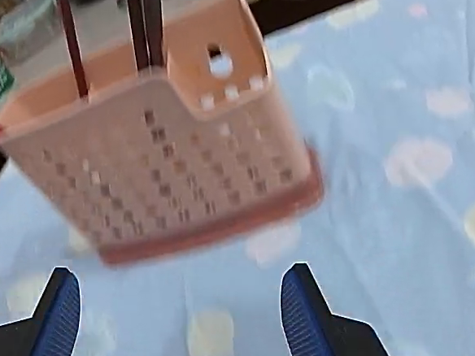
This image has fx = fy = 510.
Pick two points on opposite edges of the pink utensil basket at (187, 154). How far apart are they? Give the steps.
True span ≈ 15.6 cm
Edge pixels: (111, 47), (201, 245)
Span in the image = √((201 - 111)² + (245 - 47)²) = 217 px
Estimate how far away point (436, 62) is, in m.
0.38
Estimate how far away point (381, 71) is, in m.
0.41
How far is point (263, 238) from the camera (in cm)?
34.0
